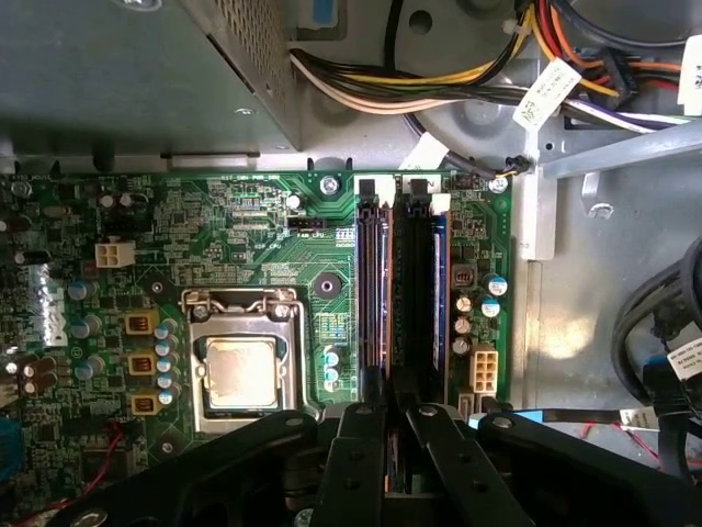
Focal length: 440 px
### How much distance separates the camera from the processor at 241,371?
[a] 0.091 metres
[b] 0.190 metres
[b]

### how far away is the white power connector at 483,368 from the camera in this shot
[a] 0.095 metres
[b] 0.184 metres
[b]

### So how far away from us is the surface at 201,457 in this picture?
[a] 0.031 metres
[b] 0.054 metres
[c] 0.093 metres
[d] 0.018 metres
[c]

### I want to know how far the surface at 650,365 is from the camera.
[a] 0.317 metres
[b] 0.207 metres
[b]

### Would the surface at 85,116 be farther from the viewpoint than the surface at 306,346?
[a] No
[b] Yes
[a]

